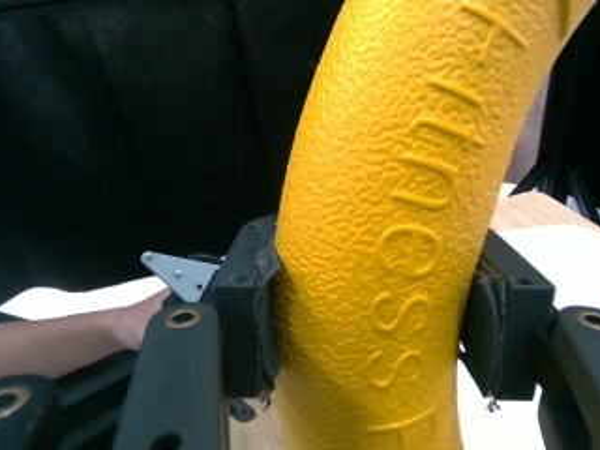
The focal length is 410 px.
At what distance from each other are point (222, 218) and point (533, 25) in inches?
53.26

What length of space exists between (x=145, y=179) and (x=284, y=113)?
46.4 cm

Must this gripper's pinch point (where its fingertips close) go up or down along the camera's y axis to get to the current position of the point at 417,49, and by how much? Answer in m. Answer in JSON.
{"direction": "up", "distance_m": 0.035}

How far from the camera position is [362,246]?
7.4cm

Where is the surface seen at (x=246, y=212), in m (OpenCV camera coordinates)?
(-0.178, -0.041, 1.400)

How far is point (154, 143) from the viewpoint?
1.215 metres

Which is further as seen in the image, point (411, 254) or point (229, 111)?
point (229, 111)

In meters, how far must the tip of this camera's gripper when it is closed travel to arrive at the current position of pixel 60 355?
0.477

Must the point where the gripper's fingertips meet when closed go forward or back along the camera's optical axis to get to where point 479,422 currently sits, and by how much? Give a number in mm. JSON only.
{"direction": "forward", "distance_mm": 240}

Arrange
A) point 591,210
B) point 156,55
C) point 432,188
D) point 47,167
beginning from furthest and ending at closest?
1. point 591,210
2. point 47,167
3. point 156,55
4. point 432,188

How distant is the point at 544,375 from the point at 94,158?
1323 mm

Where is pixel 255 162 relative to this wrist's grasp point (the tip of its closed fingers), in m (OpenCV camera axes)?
(-0.156, -0.208, 1.212)

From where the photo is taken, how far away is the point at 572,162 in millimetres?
1347

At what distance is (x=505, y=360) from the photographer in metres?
0.074

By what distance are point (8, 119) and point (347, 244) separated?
134.6 cm

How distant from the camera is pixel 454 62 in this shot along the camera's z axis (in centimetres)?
6.5

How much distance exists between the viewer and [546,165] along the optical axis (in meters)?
1.389

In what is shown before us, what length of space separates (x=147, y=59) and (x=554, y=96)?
1247 millimetres

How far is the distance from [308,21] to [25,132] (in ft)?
2.731

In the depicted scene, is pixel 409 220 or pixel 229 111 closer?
pixel 409 220

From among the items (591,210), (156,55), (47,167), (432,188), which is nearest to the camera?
(432,188)

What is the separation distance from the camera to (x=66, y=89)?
3.614ft

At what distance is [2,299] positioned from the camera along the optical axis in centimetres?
145.3

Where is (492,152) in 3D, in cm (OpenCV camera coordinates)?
(3.5, -1.3, 7.2)

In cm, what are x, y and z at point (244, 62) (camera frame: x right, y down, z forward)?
(-15.4, -45.7, 116.1)

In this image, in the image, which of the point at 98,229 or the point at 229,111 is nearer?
the point at 229,111

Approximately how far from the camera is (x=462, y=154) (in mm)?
70
